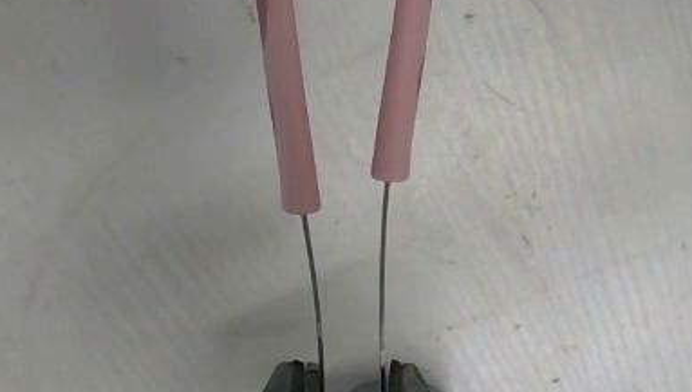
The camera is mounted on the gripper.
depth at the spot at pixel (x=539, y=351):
0.267 m.
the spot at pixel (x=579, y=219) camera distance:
0.248 m.
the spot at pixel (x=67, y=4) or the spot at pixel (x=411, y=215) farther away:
The spot at pixel (x=411, y=215).
